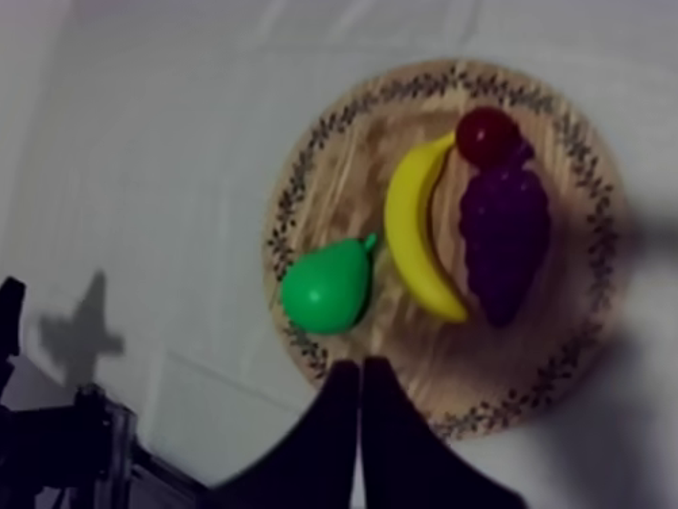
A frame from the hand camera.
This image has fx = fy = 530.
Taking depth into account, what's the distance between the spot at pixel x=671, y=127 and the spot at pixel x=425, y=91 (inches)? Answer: 8.1 inches.
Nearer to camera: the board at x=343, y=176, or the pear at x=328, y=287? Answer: The pear.
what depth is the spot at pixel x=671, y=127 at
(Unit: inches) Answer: 13.1 inches.
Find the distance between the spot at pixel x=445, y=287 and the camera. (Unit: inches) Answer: 15.0 inches.
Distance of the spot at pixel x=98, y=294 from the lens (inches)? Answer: 24.1 inches.
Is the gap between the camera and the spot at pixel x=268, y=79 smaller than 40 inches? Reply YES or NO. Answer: YES.
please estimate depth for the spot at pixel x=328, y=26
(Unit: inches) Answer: 19.5 inches.
